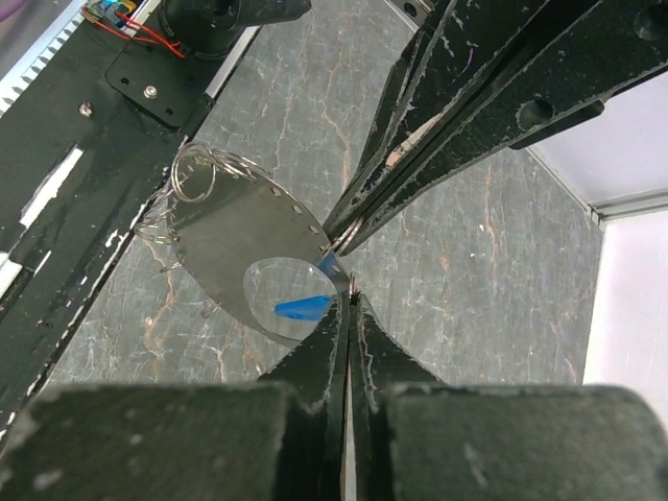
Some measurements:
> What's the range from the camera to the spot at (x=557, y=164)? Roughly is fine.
83 cm
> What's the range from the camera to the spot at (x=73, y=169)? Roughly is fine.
36 cm
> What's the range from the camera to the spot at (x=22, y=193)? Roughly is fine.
34 cm
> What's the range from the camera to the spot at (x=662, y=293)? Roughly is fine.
72 cm
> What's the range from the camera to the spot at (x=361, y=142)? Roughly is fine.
52 cm
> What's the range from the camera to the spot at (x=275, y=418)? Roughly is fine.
3 cm
